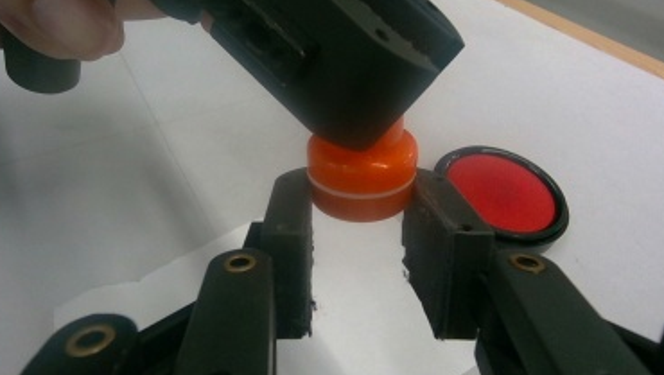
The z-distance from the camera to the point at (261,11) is 66 millimetres.
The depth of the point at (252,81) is 271 millimetres.
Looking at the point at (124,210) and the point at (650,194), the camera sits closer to the point at (124,210).
